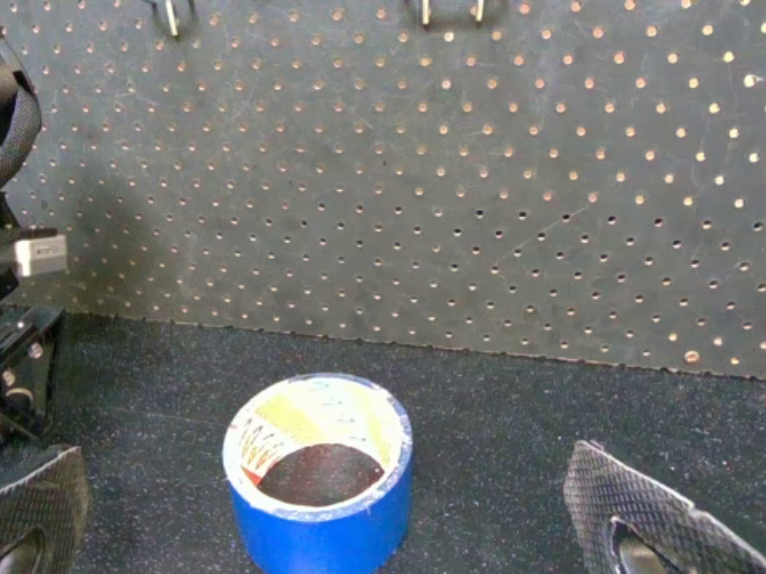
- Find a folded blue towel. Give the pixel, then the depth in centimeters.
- The camera can't see the folded blue towel from here.
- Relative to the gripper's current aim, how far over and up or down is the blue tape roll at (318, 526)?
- Adjust 0.5 cm to the left and 10.9 cm down.
